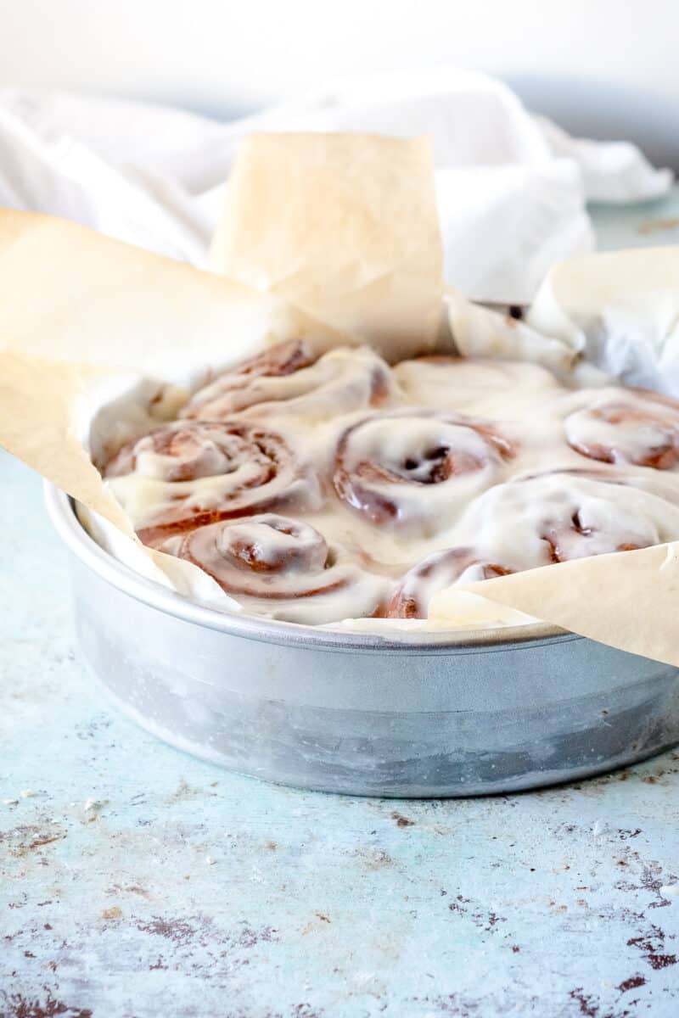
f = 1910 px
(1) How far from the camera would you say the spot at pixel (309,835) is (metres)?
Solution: Around 0.618 m.
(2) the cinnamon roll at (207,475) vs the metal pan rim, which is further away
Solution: The cinnamon roll, by depth.
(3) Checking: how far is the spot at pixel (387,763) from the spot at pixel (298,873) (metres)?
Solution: Roughly 0.049 m.
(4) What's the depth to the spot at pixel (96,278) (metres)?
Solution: I'd say 0.784 m.
